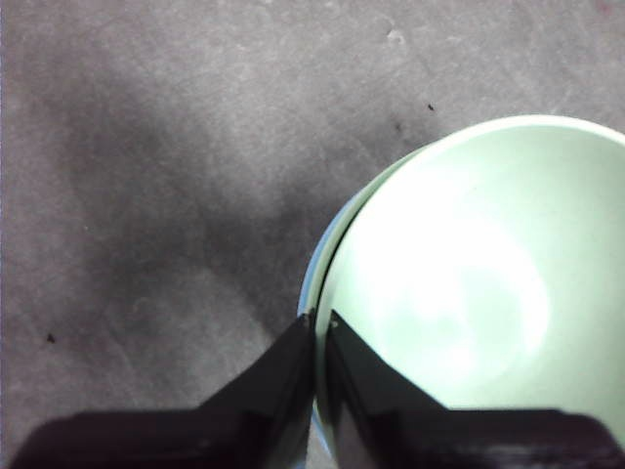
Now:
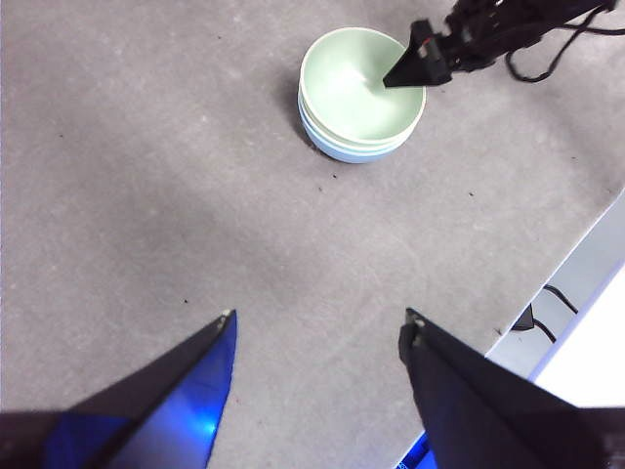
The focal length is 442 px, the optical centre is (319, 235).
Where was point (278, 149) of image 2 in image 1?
[325, 27]
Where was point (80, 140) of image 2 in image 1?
out of view
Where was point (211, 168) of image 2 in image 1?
[173, 33]
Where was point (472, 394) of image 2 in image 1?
on the gripper
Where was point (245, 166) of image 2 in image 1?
[249, 45]
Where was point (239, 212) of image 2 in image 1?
[220, 143]
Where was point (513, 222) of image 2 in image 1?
out of view
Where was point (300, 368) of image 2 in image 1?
out of view
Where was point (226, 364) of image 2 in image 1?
on the gripper
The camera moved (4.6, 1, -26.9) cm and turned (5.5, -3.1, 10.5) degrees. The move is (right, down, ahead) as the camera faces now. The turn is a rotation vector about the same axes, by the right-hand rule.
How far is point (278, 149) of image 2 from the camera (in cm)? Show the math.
In image 1: (325, 27)
Lens distortion: small
Corrected for the turn = (325, 27) rotated by (-5.5, 3.1, -10.5) degrees = (315, 77)
Shift in y = 77 - 149 = -72 px
Pixels from centre = 77 - 235 = -158 px
Depth = (focal length × move down - pixels from centre × move ahead) / shift = (442 × 1 - (-158) × (-26.9)) / (-72) = (442 - 4250.2) / (-72) = -3808.2 / (-72) = 52.9 cm
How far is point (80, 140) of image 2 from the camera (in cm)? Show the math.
In image 1: out of view, so can't triangulate
Depth ≈ 50.5 cm
